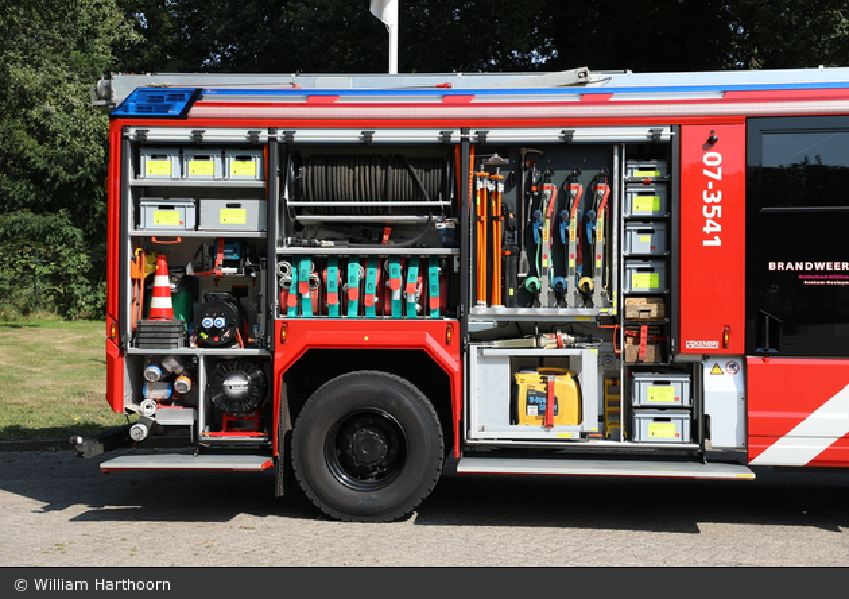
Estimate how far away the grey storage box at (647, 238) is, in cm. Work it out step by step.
Endpoints: (624, 238), (666, 238)
Actual size: about 31.5 cm
Apparent size = 666 - 624 = 42 px
Focal length: about 870 px
Distance = focal length * actual size / apparent size = 870 * 31.5 / 42 = 652.5 cm
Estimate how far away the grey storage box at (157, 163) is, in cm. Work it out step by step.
Endpoints: (139, 163), (180, 163)
Actual size: about 32.0 cm
Apparent size = 180 - 139 = 41 px
Distance = focal length * actual size / apparent size = 870 * 32.0 / 41 = 679.0 cm
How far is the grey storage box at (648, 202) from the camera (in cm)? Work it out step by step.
Endpoints: (624, 200), (667, 200)
Actual size: about 31.5 cm
Apparent size = 667 - 624 = 43 px
Distance = focal length * actual size / apparent size = 870 * 31.5 / 43 = 637.3 cm
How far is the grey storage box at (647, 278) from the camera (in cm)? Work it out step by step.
Endpoints: (623, 276), (666, 276)
Actual size: about 31.3 cm
Apparent size = 666 - 623 = 43 px
Distance = focal length * actual size / apparent size = 870 * 31.3 / 43 = 633.3 cm
